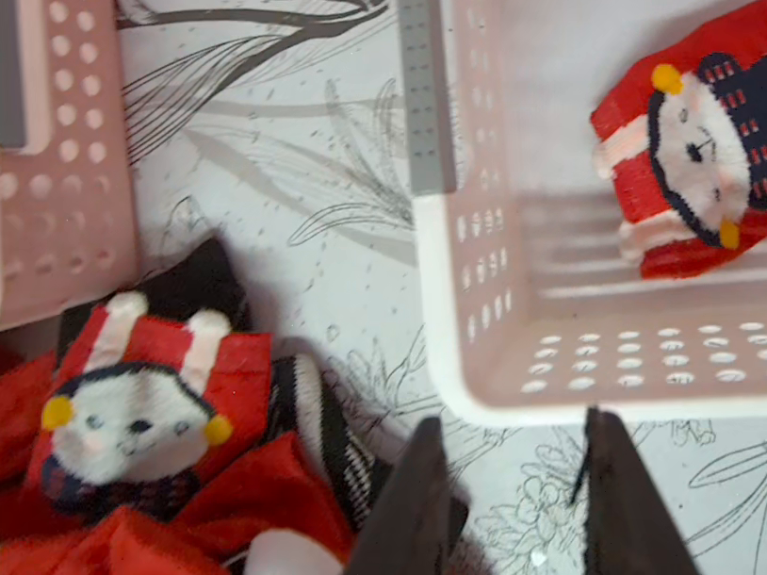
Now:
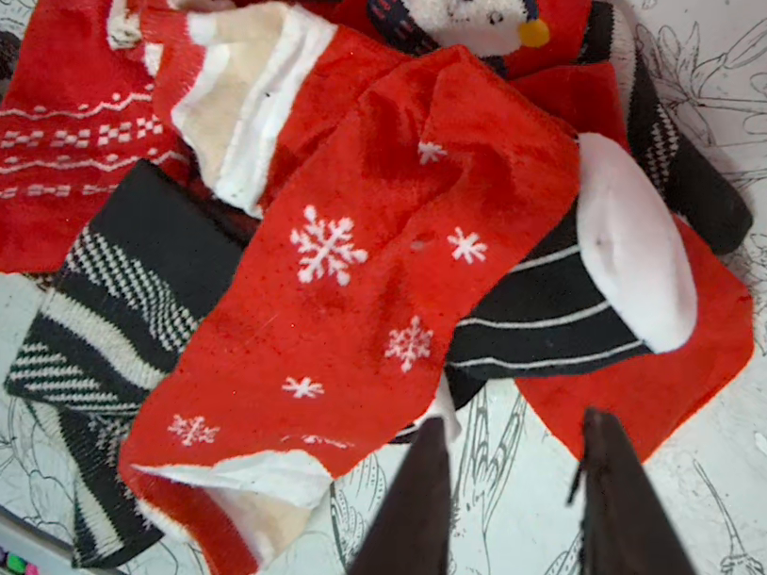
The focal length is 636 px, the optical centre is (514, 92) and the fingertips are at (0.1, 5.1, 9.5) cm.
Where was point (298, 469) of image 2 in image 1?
out of view
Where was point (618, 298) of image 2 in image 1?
out of view
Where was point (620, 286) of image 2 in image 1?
out of view
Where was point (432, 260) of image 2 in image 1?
out of view
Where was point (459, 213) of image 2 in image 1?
out of view
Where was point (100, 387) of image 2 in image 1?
out of view
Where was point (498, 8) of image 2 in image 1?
[182, 418]
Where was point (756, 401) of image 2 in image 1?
out of view
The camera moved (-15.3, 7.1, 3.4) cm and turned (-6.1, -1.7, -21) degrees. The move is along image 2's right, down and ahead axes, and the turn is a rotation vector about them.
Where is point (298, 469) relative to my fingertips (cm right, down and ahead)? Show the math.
Same point in image 1: out of view, so can't triangulate
Estimated depth ≈ 24.6 cm
Right of the camera ≈ -8.4 cm
Down from the camera ≈ 13.6 cm
From the fingertips = (right, down, depth) − fingertips = (-8.4, 13.6, 24.6) − (0.1, 5.1, 9.5) = (-8.5, 8.5, 15.1) cm
Between the fingers? no
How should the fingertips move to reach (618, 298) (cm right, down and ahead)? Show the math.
Same point in image 1: out of view, so can't triangulate
Estimated depth ≈ 18.8 cm
Right of the camera ≈ 3.1 cm
Down from the camera ≈ 5.7 cm
From the fingertips = (right, down, depth) − fingertips = (3.1, 5.7, 18.8) − (0.1, 5.1, 9.5) = (3.0, 0.6, 9.3) cm
Between the fingers? no
